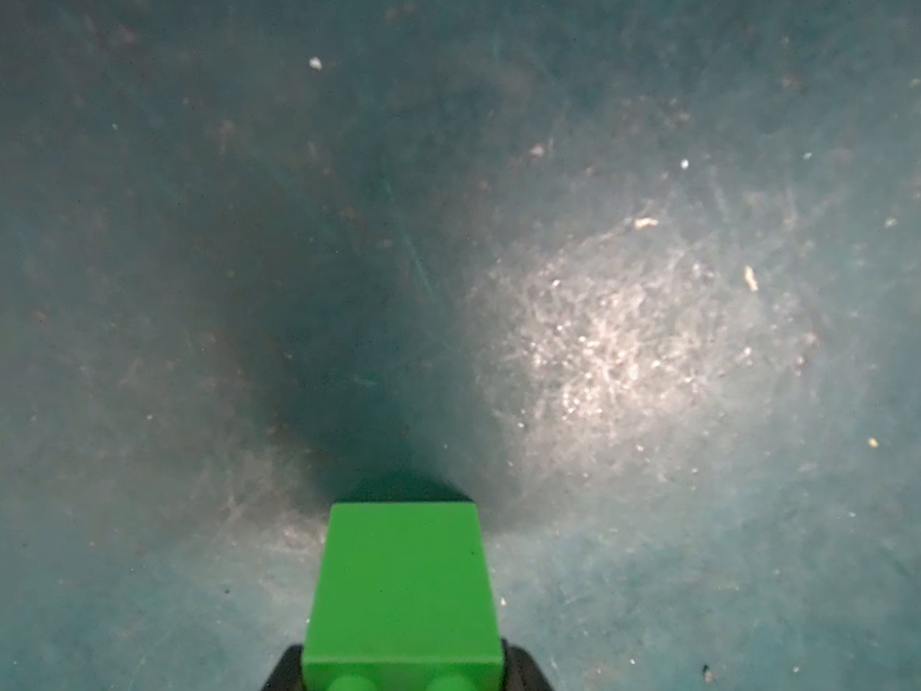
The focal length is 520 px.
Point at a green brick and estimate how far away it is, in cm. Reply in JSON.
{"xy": [404, 653], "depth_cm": 8.2}
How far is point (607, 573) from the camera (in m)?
0.118
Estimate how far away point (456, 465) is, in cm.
10.8
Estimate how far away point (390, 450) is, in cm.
10.6
